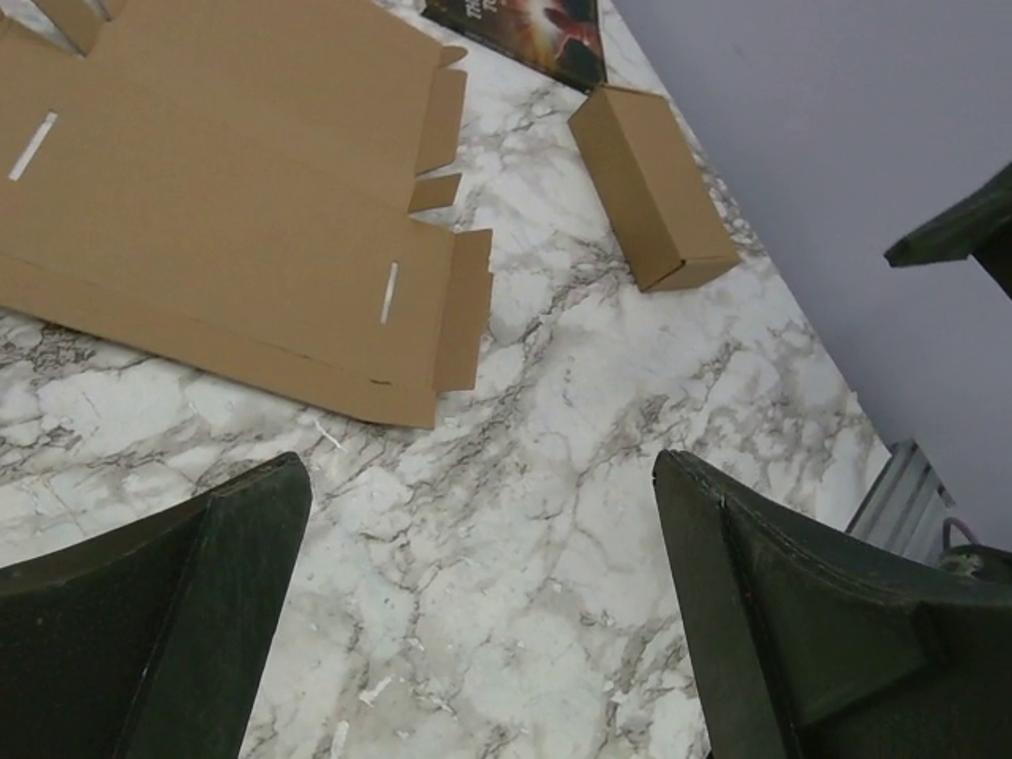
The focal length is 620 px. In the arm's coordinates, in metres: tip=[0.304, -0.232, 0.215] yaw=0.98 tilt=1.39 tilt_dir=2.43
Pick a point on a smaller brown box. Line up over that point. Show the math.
Smaller brown box: pixel (675, 244)
Going straight down, the gripper lands at: (275, 589)
Error right in the image ~ 0.262 m
Error up in the image ~ 0.288 m
Image right, in the arm's axes = (cos(yaw), sin(yaw)) = (cos(0.98), sin(0.98)) = (0.557, 0.830)
Image up, in the arm's axes = (-sin(yaw), cos(yaw)) = (-0.830, 0.557)
Move = error right * image right + error up * image up = 0.262 * (0.557, 0.830) + 0.288 * (-0.830, 0.557) = (-0.093, 0.378) m
Goal = tip + move = (0.304, -0.232) + (-0.093, 0.378) = (0.211, 0.146) m
Distance to move = sqrt((-0.093)**2 + 0.378**2) = 0.389 m
Lined up already (within 0.02 m)? 0.389 >= 0.02, so no
